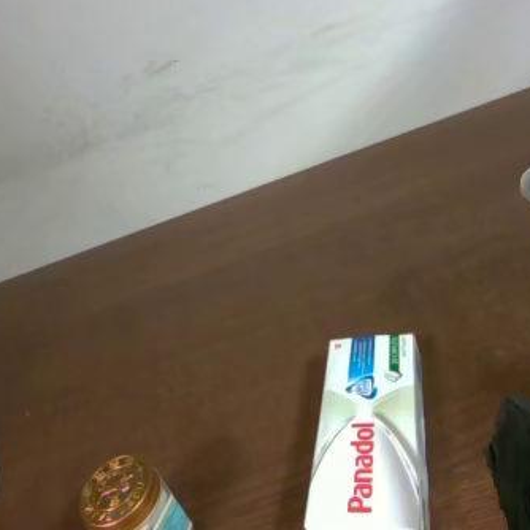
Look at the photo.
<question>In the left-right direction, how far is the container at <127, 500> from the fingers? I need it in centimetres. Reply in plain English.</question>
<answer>I need to move sideways to line up with the container at <127, 500>, and the move is 5.2 cm to the left.</answer>
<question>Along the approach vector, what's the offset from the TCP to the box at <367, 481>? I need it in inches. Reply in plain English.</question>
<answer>The fingertips would draw level with the box at <367, 481> after a forward move of 3.6 in.</answer>
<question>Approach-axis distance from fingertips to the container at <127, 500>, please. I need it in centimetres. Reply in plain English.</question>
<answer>To be level with the container at <127, 500>, the gripper must still advance 8.5 cm.</answer>
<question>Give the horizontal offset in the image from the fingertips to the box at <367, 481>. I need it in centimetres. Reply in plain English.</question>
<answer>In the left-right direction, the box at <367, 481> is displaced from the claw by 5.6 cm to the right.</answer>
